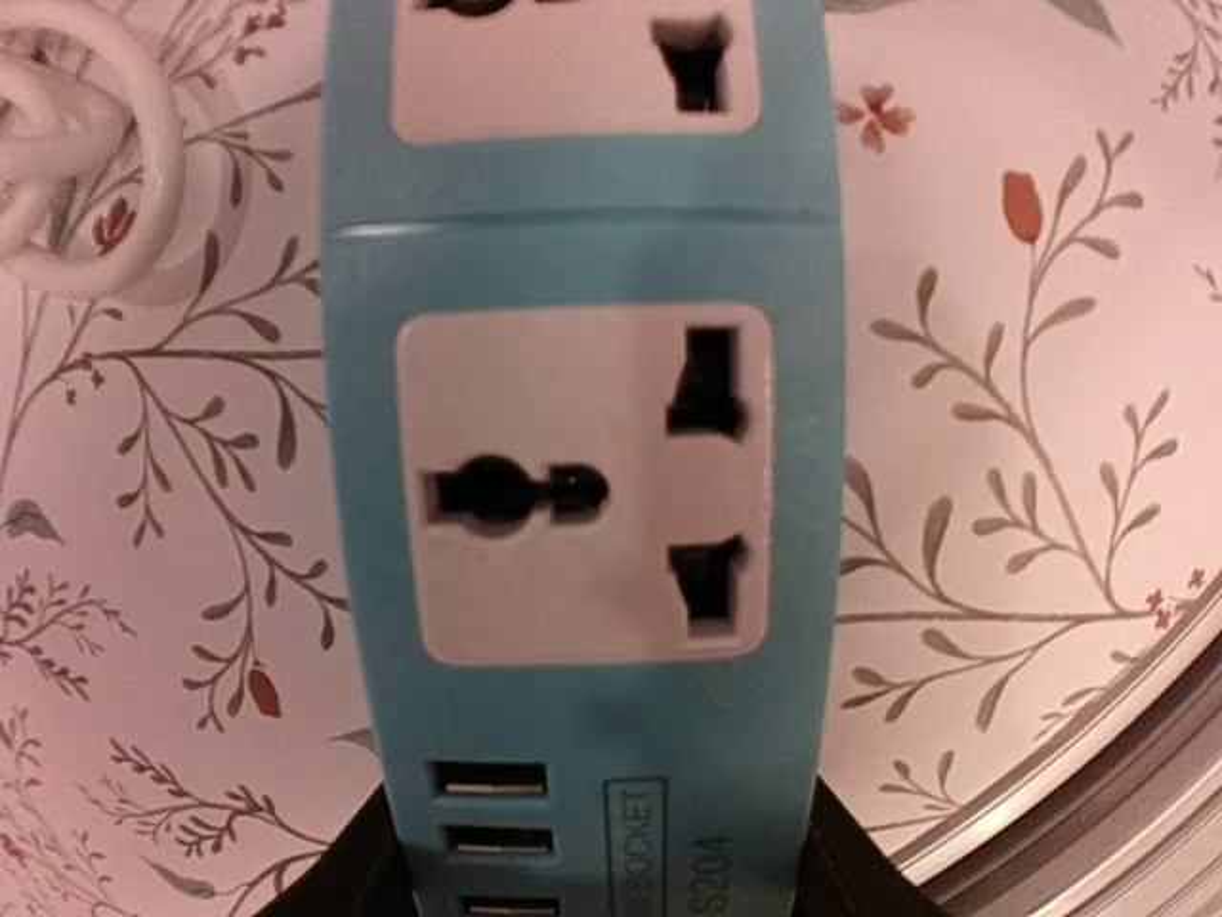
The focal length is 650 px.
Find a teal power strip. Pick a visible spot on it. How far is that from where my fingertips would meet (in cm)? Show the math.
Where the fingertips would meet: at (606, 785), depth ≈ 9.3 cm
Teal power strip: at (583, 287), depth ≈ 5.1 cm
Forward = object depth - fingertip depth = 5.1 - 9.3 = -4.2 cm
Right of the fingertips ≈ -0.2 cm
Down from the fingertips ≈ -6.6 cm
Distance = sqrt(forward^2 + right^2 + down^2) = sqrt((-4.2)^2 + (-0.2)^2 + (-6.6)^2) = 7.8 cm
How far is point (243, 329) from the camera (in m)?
0.09
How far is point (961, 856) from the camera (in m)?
0.10
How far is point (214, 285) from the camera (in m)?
0.09
